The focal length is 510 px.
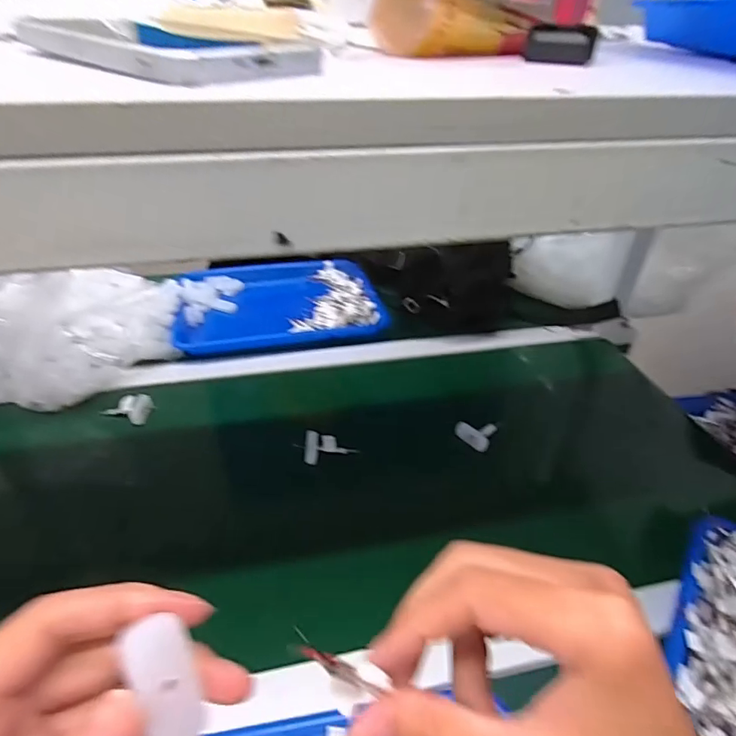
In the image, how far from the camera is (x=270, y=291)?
86.9cm

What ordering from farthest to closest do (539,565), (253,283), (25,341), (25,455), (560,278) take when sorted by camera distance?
(253,283)
(560,278)
(25,455)
(25,341)
(539,565)

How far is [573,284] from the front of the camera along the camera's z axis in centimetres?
79.2

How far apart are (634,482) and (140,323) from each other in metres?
0.85

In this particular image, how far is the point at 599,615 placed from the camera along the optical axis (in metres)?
0.16

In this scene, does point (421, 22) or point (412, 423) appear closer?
point (421, 22)

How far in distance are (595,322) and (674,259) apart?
0.438 ft

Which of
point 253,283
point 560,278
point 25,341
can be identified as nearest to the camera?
point 25,341

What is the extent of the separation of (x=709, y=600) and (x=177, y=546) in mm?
753

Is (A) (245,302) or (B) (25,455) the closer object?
(B) (25,455)

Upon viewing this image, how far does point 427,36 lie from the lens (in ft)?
0.92

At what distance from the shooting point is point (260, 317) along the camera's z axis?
0.80 m

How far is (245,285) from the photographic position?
2.888 ft

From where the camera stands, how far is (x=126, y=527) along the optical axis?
81.9 cm

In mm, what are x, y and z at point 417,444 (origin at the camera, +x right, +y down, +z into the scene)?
(74, 115, 764)

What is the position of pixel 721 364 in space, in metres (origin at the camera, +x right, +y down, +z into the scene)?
(0.598, -0.006, 0.859)

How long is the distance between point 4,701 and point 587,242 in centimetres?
83.3

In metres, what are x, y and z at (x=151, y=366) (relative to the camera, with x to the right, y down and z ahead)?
(-0.299, -0.003, 0.704)

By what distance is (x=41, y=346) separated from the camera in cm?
65.5

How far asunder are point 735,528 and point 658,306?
39.0 centimetres

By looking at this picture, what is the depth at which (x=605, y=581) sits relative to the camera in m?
0.18

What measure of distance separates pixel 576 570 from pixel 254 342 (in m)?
0.63

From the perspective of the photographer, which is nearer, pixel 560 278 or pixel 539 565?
pixel 539 565
